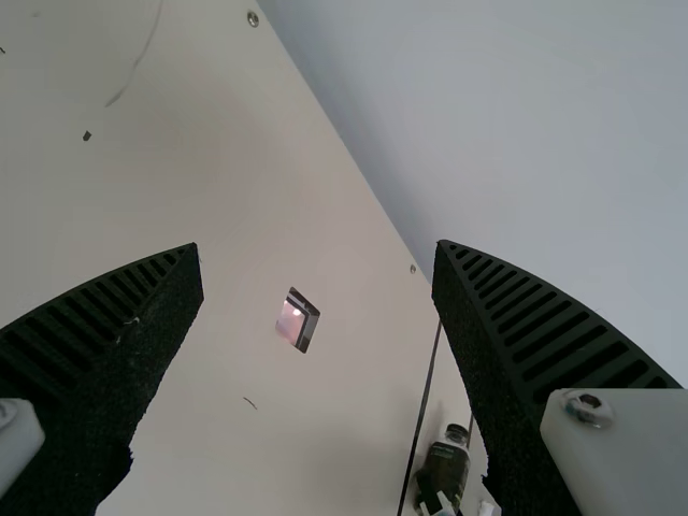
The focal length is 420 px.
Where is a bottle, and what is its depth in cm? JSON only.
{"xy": [446, 463], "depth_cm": 64.6}
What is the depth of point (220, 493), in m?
0.362
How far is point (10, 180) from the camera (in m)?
0.240
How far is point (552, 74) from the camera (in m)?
0.431
